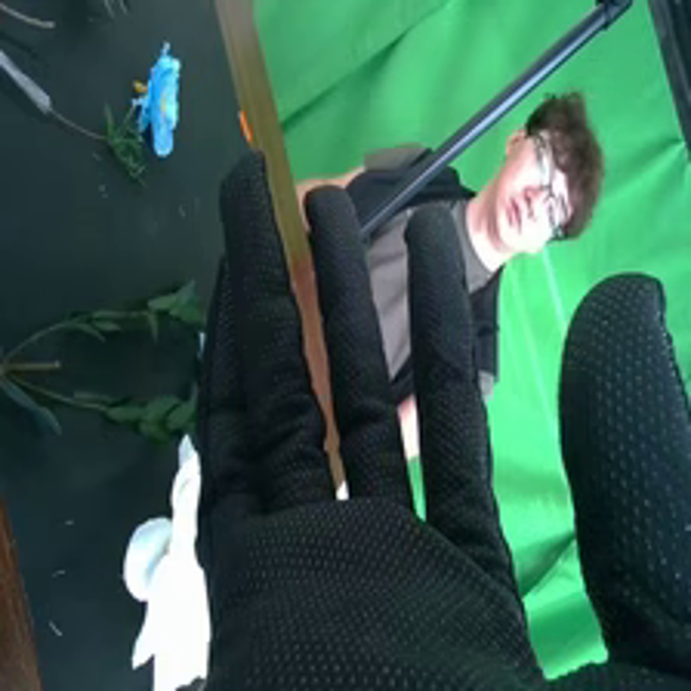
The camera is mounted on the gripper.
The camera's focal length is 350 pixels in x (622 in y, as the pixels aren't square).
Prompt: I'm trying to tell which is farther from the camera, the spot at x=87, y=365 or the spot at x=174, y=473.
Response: The spot at x=174, y=473

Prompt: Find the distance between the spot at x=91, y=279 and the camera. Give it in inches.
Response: 7.4 inches

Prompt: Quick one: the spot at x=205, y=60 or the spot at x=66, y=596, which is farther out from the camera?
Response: The spot at x=205, y=60

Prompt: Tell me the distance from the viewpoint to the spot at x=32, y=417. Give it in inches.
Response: 5.9 inches

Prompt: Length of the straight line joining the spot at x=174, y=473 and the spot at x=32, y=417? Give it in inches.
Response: 2.8 inches

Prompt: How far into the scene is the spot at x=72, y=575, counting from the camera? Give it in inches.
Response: 5.9 inches

